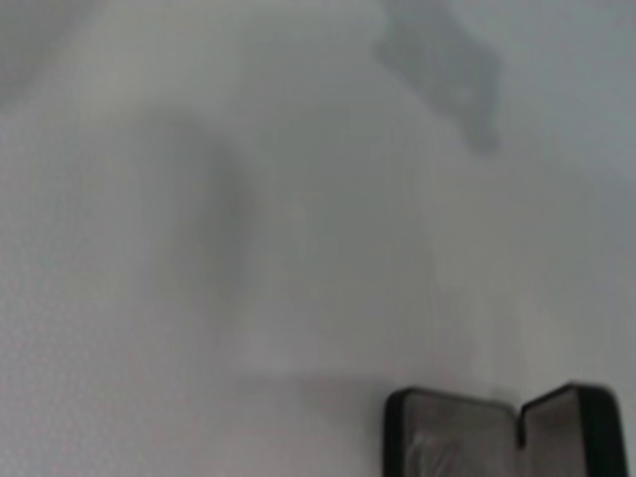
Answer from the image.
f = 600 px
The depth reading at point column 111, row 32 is 268 millimeters.
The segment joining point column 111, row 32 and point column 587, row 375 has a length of 300 millimeters.
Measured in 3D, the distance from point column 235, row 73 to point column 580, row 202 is 237 millimeters.
